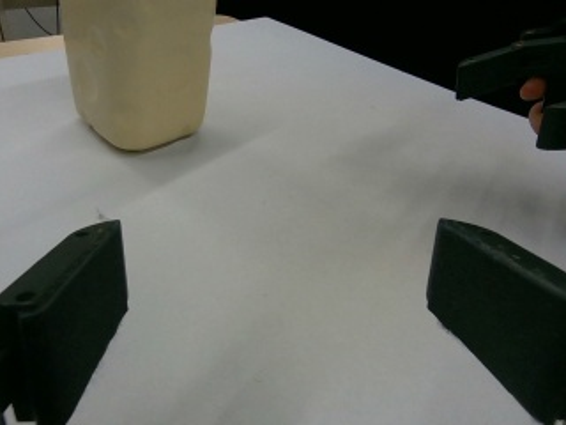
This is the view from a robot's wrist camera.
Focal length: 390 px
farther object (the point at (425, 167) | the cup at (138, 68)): point at (425, 167)
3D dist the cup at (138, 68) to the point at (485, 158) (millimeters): 336
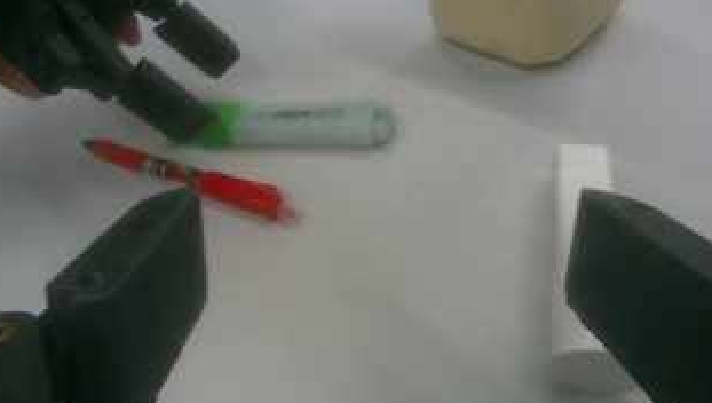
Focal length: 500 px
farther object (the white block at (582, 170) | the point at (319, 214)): point at (319, 214)
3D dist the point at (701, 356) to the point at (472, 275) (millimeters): 117
